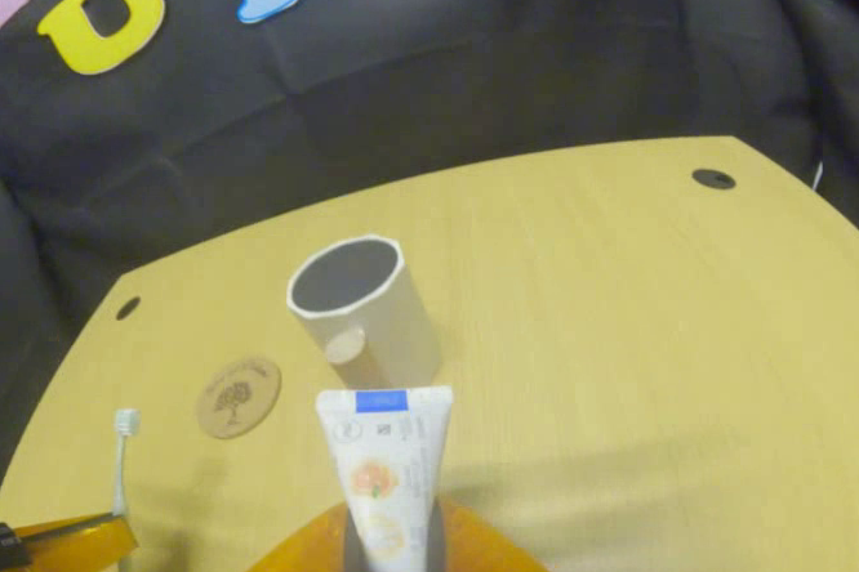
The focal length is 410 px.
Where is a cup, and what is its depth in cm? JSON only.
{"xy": [365, 312], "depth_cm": 22.1}
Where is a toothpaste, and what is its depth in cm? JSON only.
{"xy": [386, 486], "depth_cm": 12.2}
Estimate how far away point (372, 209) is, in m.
0.495
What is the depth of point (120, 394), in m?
0.402
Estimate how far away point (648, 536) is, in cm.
16.1
